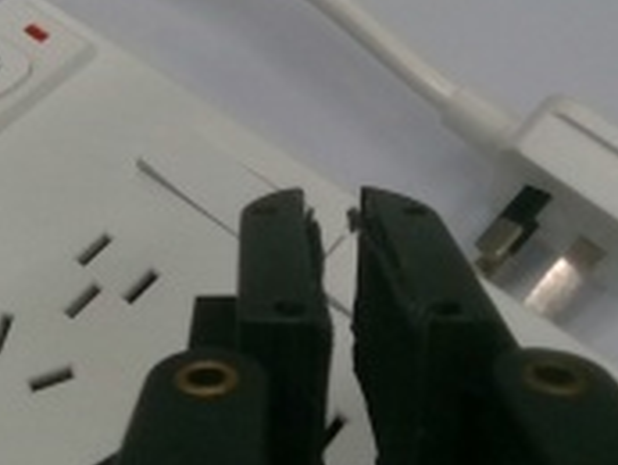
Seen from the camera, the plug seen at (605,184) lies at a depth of 15.4 cm.
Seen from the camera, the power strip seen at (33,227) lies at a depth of 15.1 cm.
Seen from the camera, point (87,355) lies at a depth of 13.8 cm.
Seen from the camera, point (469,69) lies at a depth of 21.3 cm.
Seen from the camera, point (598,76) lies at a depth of 21.3 cm.
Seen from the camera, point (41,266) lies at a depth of 14.7 cm.
